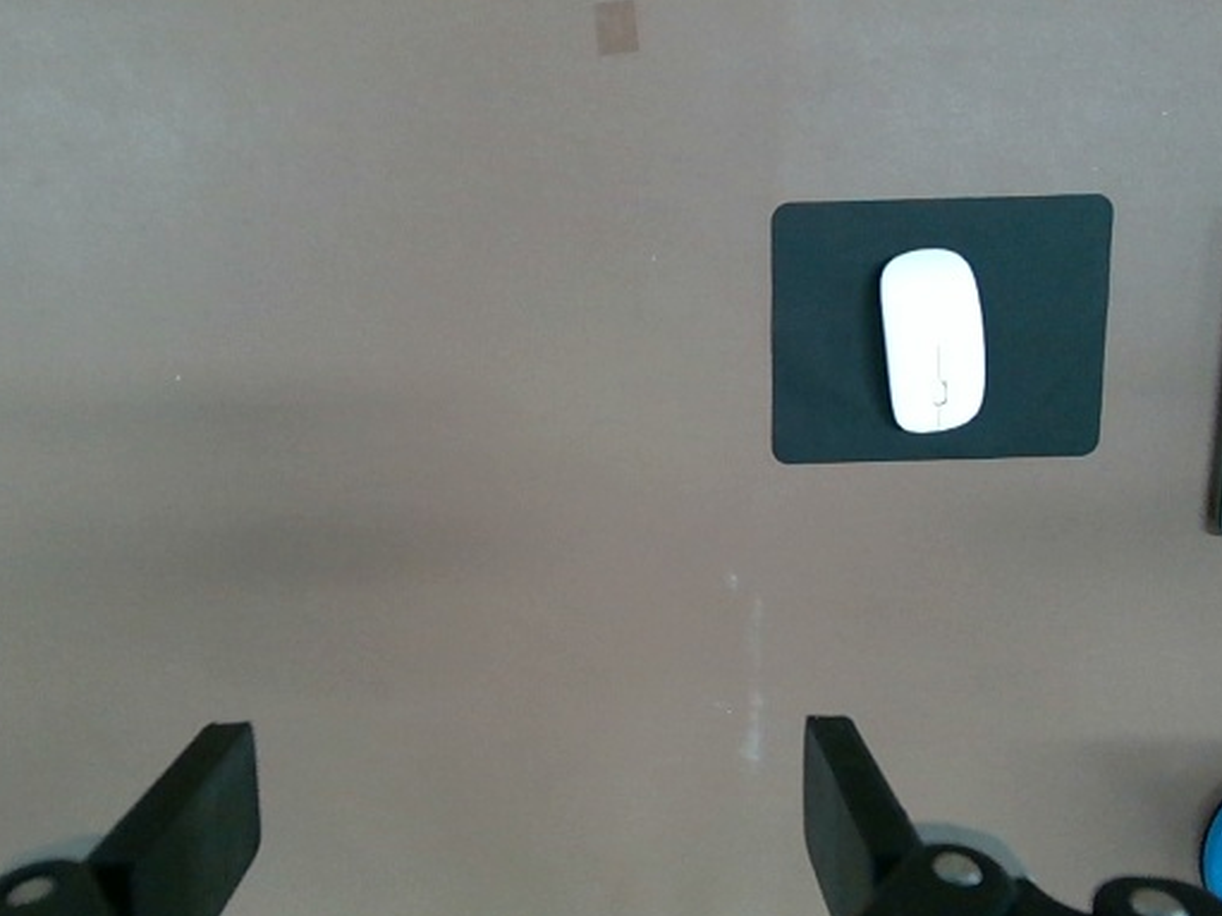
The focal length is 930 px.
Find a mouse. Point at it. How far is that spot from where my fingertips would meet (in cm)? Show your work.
Where the fingertips would meet: at (535, 736), depth ≈ 16.4 cm
Mouse: at (929, 290), depth ≈ 55.3 cm
Forward = object depth − fingertip depth = 55.3 − 16.4 = 38.9 cm
Right of the fingertips ≈ 21.1 cm
Down from the fingertips ≈ -11.9 cm
Total distance = √(forward² + right² + down²) = √(38.9² + 21.1² + (-11.9)²) = 45.8 cm
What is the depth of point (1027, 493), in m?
0.588
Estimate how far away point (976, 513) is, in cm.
59.0
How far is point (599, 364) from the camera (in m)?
0.576
